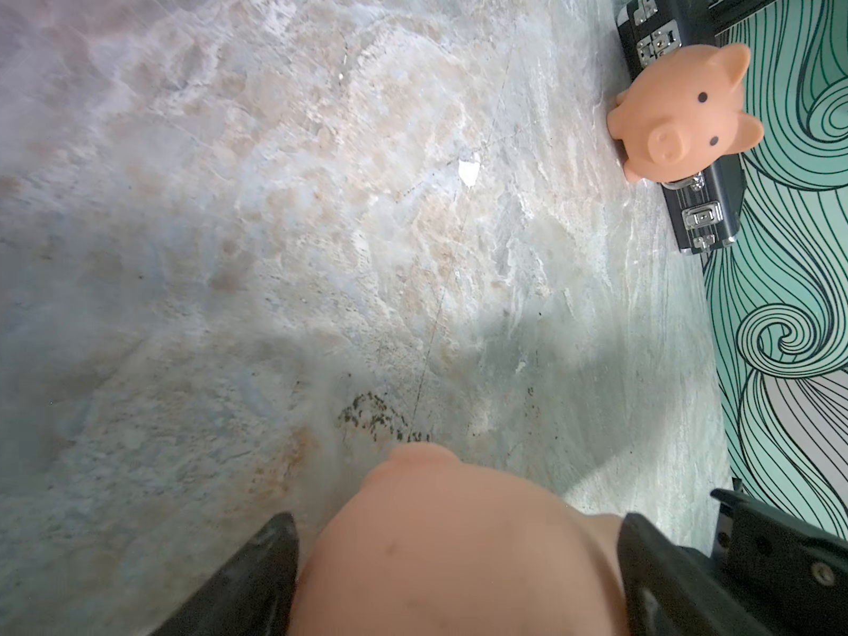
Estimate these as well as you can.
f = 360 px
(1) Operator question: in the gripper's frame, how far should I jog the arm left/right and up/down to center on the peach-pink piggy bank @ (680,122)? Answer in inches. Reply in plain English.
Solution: Aligning the claw with the peach-pink piggy bank @ (680,122) in the gripper's own frame takes 8.0 inches to the right and 3.8 inches up.
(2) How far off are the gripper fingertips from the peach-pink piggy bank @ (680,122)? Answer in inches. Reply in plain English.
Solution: The peach-pink piggy bank @ (680,122) sits 14.6 inches from the gripper's fingertips.
